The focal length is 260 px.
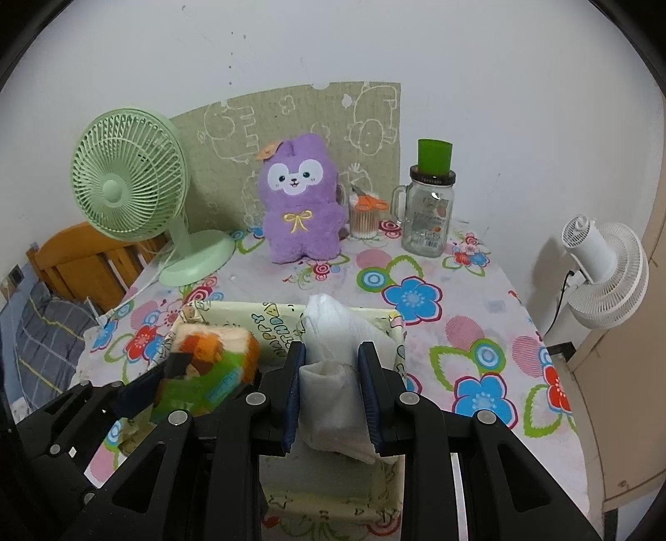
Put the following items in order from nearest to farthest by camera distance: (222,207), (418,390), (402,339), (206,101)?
(402,339), (418,390), (206,101), (222,207)

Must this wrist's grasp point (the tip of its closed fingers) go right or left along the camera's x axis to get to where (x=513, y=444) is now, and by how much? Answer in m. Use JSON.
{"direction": "right", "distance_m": 0.051}

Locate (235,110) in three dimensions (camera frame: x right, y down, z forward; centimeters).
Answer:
(-17.7, -32.3, 36.9)

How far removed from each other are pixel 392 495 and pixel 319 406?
0.234 ft

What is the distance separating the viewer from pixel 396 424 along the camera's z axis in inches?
2.75

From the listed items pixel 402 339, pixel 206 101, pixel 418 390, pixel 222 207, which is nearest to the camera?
pixel 402 339

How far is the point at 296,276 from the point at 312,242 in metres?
0.06

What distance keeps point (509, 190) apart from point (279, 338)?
0.56 metres

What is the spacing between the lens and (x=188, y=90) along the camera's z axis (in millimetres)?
328

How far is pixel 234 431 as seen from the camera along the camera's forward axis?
0.201 feet

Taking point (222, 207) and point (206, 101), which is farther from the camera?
point (222, 207)

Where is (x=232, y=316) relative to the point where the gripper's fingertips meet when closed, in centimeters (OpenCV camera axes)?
(-8.9, -0.8, 8.8)

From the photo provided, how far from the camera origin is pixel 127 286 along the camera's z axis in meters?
0.66

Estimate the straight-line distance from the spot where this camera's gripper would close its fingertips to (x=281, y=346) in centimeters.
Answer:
11.4

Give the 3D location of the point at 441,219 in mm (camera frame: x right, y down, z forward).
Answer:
(164, -97, 350)

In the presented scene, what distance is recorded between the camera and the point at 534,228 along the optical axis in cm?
49.2

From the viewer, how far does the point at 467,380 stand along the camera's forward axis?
23.5cm

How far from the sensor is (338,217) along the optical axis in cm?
40.0

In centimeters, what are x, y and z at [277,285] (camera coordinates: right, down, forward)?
(-8.2, 0.1, 38.2)

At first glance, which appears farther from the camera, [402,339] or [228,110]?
[228,110]

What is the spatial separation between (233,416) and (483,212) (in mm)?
594

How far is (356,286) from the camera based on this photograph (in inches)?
14.37

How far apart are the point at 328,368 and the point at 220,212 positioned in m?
0.51

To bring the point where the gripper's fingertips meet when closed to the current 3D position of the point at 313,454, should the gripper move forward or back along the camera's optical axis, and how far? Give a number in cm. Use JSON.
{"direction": "forward", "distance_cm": 6.2}

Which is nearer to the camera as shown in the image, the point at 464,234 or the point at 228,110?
the point at 228,110

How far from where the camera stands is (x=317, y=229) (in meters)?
0.39

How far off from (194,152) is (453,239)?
0.54m
